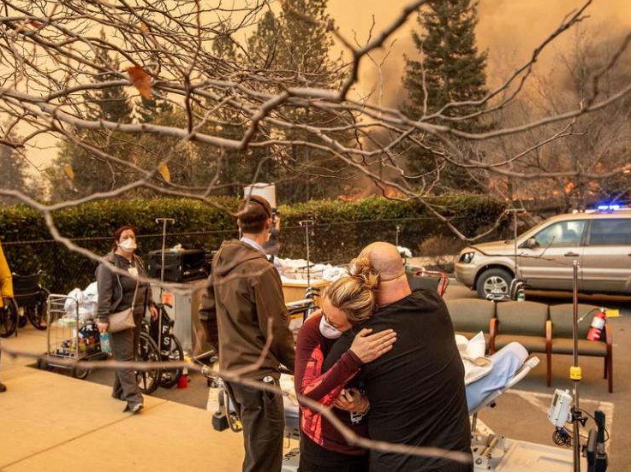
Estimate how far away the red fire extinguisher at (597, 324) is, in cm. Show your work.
Edge pixels: (602, 308), (592, 341)
Physical span ~ 40.7 cm
Apparent span = sqrt((602 - 592)**2 + (341 - 308)**2) = 34 px
Focal length ~ 630 px
Depth = focal length * physical span / apparent span = 630 * 40.7 / 34 = 754.1 cm
